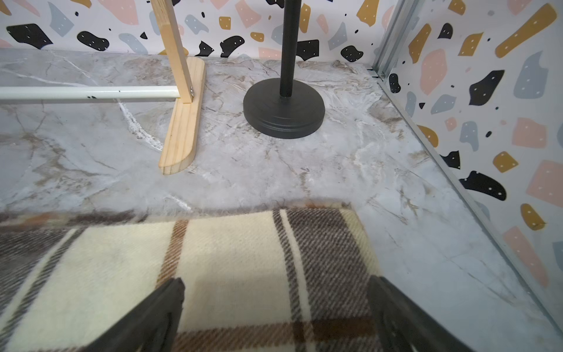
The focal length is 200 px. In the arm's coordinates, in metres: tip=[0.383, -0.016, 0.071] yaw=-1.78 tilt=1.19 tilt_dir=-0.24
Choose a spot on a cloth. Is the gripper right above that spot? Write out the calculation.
Cloth: pixel (274, 272)
Spot straight below the gripper: (275, 297)
Gap right in the picture: about -0.001 m
Gap up in the picture: about 0.012 m
Picture right, in the arm's axes = (cos(yaw), sin(yaw)) = (cos(-1.78), sin(-1.78)) = (-0.208, -0.978)
Picture up, in the arm's axes = (-sin(yaw), cos(yaw)) = (0.978, -0.208)
Move = gap right * picture right + gap up * picture up = -0.001 * (-0.208, -0.978) + 0.012 * (0.978, -0.208) = (0.012, -0.002) m
Target = tip + move = (0.383, -0.016) + (0.012, -0.002) = (0.395, -0.018) m
Length of the move = sqrt(0.012^2 + (-0.002)^2) = 0.012 m
Lined up (within 0.02 m)? 0.012 < 0.02, so yes
